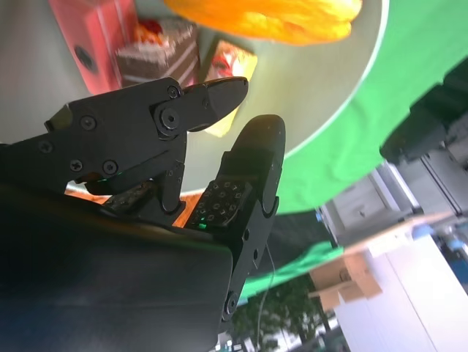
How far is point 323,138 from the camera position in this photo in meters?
0.439

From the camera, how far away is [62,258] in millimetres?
53

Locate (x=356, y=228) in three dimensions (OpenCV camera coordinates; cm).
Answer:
(90.5, 40.1, 214.2)

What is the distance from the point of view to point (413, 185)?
2.235 m

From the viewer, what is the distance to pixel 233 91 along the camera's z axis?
0.110m

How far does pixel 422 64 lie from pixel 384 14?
270 mm

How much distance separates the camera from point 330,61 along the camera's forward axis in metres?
0.187

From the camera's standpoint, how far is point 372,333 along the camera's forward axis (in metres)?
2.313

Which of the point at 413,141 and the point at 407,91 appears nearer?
the point at 413,141

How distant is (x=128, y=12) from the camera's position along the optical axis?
0.152 m

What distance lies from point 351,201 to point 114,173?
7.494ft

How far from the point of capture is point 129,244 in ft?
0.200

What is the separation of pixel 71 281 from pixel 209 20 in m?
0.157

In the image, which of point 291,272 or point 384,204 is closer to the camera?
point 291,272

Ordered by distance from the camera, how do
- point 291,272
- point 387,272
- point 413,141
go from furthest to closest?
point 387,272 > point 291,272 > point 413,141

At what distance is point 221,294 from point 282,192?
0.520m

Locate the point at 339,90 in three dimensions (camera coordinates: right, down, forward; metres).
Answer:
(0.069, -0.056, 0.191)
